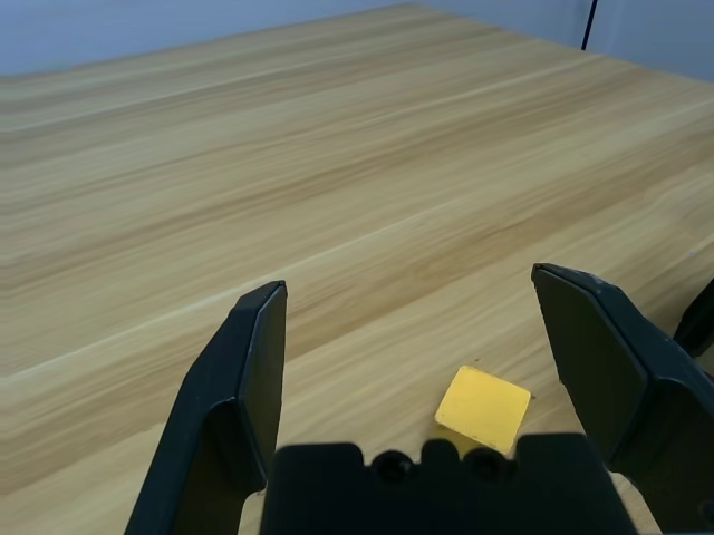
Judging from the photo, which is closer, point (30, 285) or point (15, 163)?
point (30, 285)

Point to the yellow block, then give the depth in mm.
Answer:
[483, 410], 219 mm

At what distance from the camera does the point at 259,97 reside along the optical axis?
575 millimetres

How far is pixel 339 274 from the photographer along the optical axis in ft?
1.132

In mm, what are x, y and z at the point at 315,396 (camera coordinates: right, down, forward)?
(-26, 78, 268)

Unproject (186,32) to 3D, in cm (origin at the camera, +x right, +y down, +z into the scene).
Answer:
(-28.6, -39.4, 73.0)

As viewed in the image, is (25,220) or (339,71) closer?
(25,220)

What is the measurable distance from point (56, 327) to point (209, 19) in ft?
2.095

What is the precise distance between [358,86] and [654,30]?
1120 millimetres

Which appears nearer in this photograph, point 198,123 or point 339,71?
point 198,123

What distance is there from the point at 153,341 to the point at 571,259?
324 millimetres

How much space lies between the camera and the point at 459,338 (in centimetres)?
30.2

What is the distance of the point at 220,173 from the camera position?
44.0 cm

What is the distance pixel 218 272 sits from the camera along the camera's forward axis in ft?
1.103

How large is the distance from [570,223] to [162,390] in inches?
14.12

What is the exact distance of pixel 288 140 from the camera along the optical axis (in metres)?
0.488

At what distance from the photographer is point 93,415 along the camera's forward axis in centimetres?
25.1

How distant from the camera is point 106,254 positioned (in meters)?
0.353
